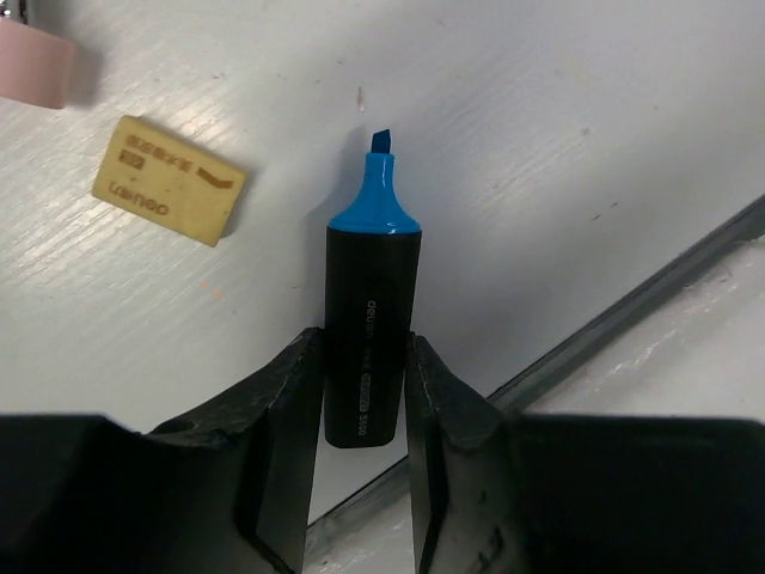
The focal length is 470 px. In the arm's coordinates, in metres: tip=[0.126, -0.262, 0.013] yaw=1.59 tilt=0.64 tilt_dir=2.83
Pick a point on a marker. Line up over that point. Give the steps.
Marker: at (373, 238)
Spot straight below the gripper: (363, 343)
Gap right in the image ≈ 0.001 m
Gap up in the image ≈ 0.035 m
Image right, in the arm's axes = (cos(yaw), sin(yaw)) = (cos(1.59), sin(1.59)) = (-0.019, 1.000)
Image up, in the arm's axes = (-sin(yaw), cos(yaw)) = (-1.000, -0.019)
Move = gap right × image right + gap up × image up = 0.001 × (-0.019, 1.000) + 0.035 × (-1.000, -0.019) = (-0.035, 0.000) m
Target = tip + move = (0.126, -0.262) + (-0.035, 0.000) = (0.091, -0.262) m
Distance to move = √((-0.035)² + 0.000²) = 0.035 m
Lined up before moving (within 0.02 m)? 0.035 ≥ 0.02, so no
